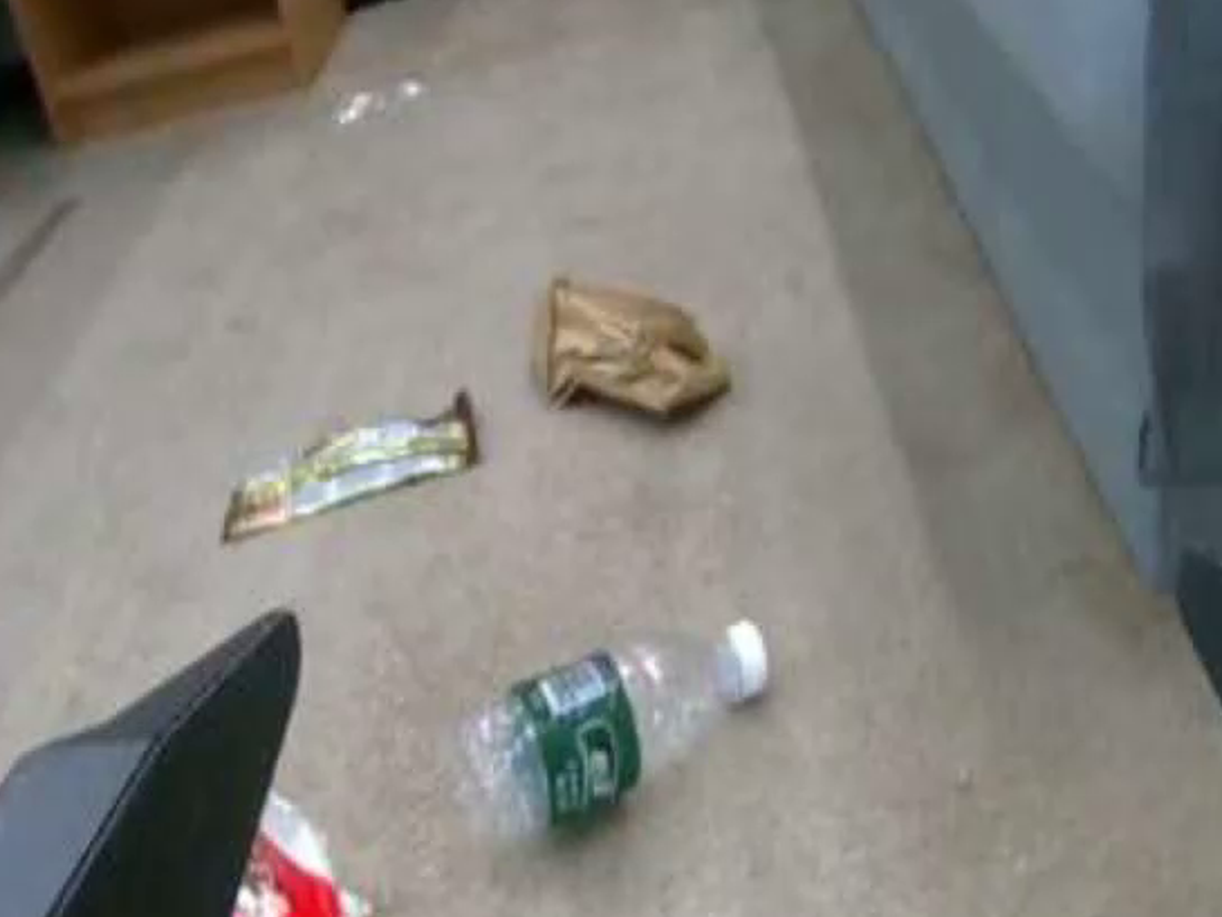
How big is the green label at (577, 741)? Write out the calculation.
Physical size ≈ 5.0 cm
Opposite edges: (541, 752), (636, 724)
Size in pixels = √((636 − 541)² + (752 − 724)²) = 99 px
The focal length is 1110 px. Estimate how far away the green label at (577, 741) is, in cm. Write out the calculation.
Distance from the camera = focal length × physical size / size in pixels = 1110 × 5.0 / 99 = 56.1 cm
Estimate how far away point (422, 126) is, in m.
1.432
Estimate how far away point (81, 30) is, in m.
1.715
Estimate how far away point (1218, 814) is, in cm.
53.4
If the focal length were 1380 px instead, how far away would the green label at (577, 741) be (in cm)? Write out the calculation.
Distance from the camera = focal length × physical size / size in pixels = 1380 × 5.0 / 99 = 69.7 cm
